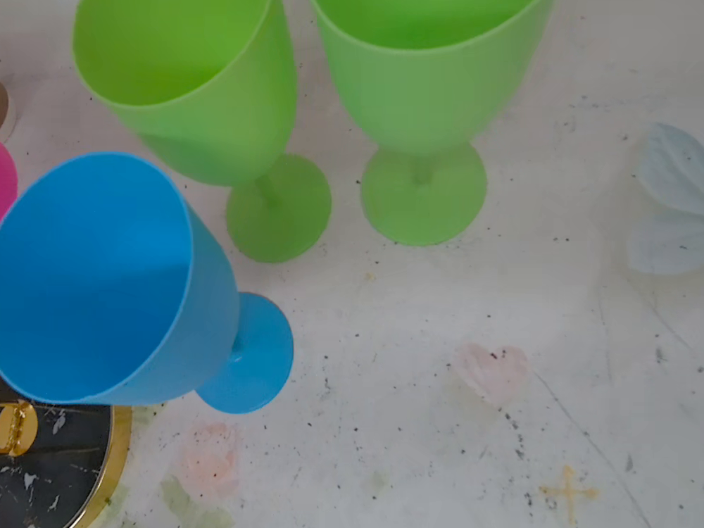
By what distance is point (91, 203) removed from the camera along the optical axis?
17.2 centimetres

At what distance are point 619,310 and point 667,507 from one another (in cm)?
9.2

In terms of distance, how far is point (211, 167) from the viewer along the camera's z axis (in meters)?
0.203

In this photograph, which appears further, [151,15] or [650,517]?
[650,517]

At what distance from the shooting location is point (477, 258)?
0.993 ft

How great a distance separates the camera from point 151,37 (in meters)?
0.209

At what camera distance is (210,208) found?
33.4cm

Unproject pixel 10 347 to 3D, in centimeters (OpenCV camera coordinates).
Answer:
(-12.1, 2.7, 14.6)

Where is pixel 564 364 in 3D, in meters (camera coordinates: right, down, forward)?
(0.110, 0.052, 0.280)

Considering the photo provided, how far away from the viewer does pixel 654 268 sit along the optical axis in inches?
11.47

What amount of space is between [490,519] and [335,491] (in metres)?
0.082

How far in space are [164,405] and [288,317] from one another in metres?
0.101

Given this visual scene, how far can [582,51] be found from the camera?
0.335 meters

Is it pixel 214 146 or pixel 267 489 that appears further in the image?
pixel 267 489

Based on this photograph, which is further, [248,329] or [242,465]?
[248,329]

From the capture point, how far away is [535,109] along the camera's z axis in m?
0.327

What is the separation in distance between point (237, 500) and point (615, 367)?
22.1 centimetres

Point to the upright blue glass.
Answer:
(100,282)
